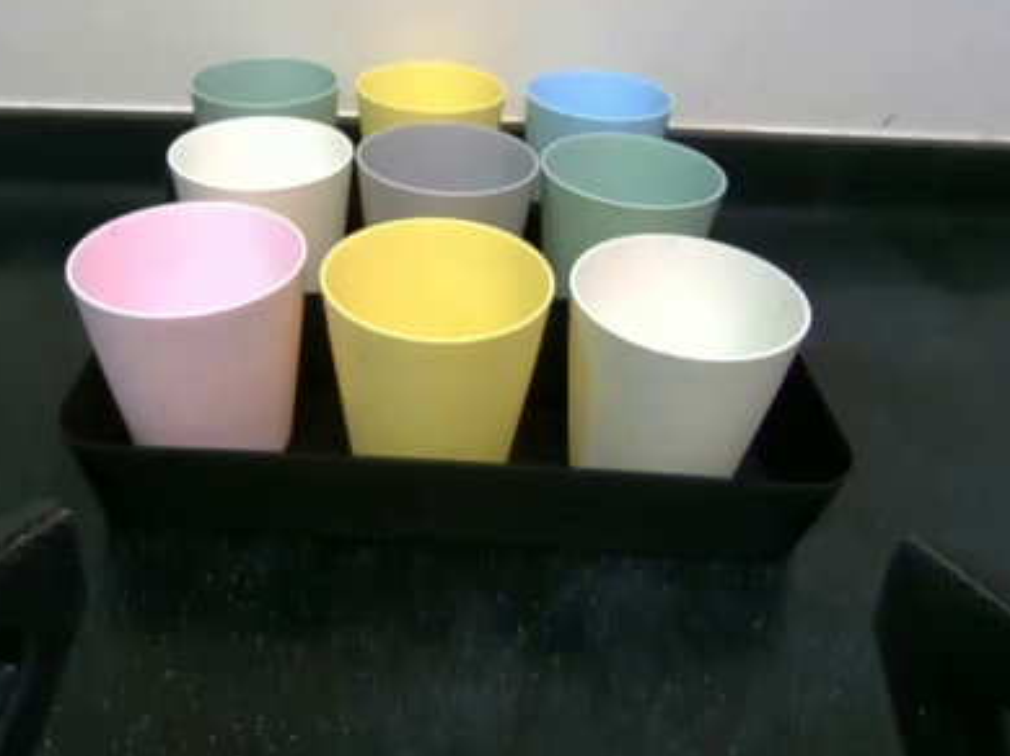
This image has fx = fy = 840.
If this photo were mirrored horizontally, would the white cup seen at (690,309) appear to the left or right of the pink cup seen at (182,273)?
Left.

If x runs from the photo's left edge rightward, is the white cup seen at (690,309)'s x minus the yellow cup seen at (436,283)'s x negative?
No.

A tool is carried from the pink cup seen at (182,273) straight over to the yellow cup seen at (436,283). Does it head right or left in the picture?
Right.

